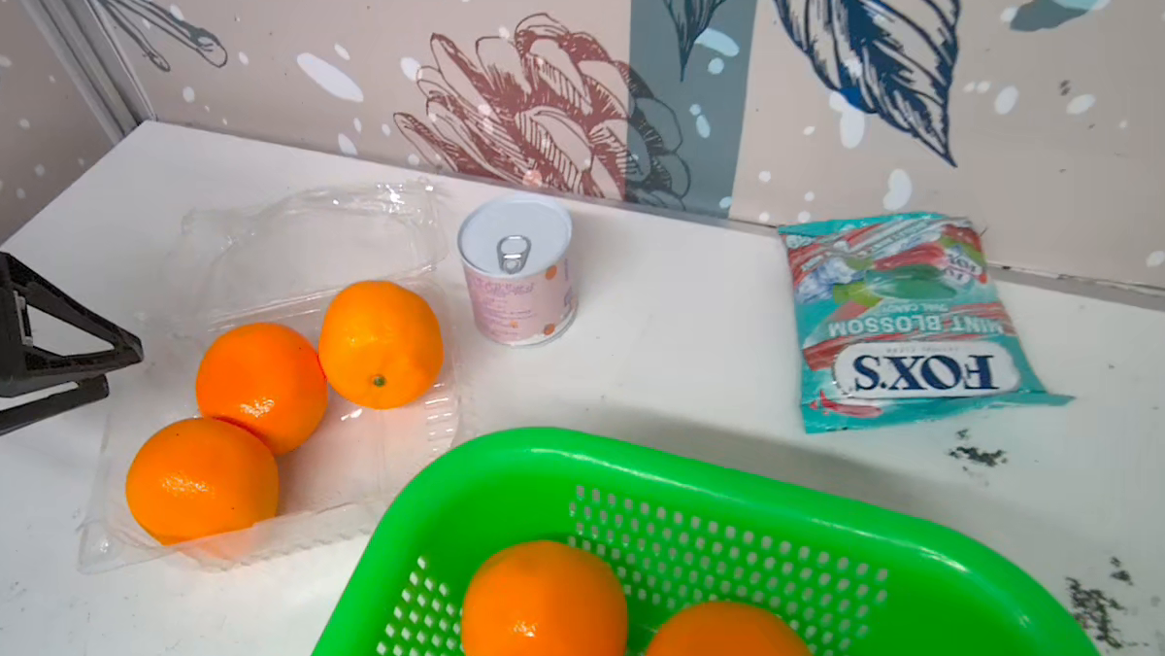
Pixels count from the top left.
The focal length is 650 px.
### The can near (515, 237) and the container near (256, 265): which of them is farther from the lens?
The container.

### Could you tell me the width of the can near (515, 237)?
65 millimeters.

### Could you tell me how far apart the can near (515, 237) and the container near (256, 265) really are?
237 millimeters.

